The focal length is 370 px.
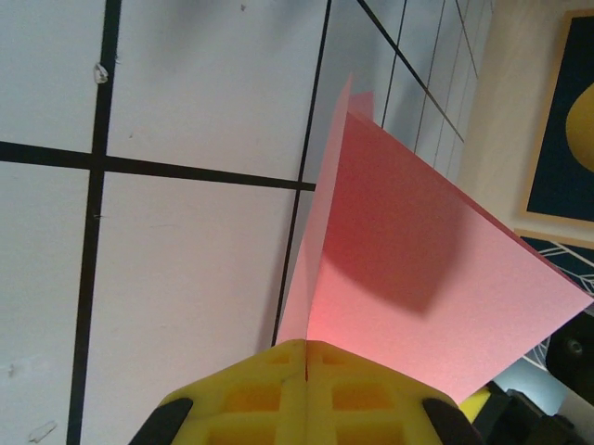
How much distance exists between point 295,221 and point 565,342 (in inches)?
5.53

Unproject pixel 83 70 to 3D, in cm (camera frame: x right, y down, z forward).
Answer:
(-4.9, -3.5, 8.4)

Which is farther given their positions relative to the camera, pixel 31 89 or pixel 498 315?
pixel 498 315

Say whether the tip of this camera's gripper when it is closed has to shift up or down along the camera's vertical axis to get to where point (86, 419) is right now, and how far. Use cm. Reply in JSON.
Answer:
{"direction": "down", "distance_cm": 2.2}

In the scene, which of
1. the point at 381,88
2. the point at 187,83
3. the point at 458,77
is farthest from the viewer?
the point at 458,77

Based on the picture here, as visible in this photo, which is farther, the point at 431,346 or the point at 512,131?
the point at 512,131

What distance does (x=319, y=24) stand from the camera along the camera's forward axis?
0.162 m

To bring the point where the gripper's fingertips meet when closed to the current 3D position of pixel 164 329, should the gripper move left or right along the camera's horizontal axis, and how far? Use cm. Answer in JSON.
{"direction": "left", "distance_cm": 4.5}

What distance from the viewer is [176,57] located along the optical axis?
0.342 ft

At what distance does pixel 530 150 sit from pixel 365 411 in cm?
67.6

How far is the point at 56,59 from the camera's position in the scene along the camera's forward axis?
0.258 ft

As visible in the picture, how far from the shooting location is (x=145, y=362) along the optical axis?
0.118 m

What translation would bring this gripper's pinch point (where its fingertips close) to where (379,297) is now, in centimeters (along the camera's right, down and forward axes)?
(2.7, -0.9, 3.2)

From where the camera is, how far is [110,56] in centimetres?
8.8

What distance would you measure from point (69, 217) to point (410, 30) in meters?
0.265

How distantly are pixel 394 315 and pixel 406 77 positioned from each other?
0.216 metres

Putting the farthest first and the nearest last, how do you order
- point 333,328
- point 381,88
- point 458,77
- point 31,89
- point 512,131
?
point 512,131
point 458,77
point 381,88
point 333,328
point 31,89

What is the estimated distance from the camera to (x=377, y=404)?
0.070 m

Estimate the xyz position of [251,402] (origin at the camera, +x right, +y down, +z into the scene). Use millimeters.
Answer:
(-9, 35, 73)

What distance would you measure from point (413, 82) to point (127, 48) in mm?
257

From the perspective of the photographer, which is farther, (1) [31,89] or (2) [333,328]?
(2) [333,328]

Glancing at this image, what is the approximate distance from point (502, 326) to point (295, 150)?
0.108 m

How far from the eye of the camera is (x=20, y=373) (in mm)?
86

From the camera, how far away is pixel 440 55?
350 mm

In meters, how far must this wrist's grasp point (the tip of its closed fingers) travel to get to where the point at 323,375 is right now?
0.023

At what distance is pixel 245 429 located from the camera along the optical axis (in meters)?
0.059

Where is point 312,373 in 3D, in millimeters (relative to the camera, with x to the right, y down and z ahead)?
(3, 30, 73)
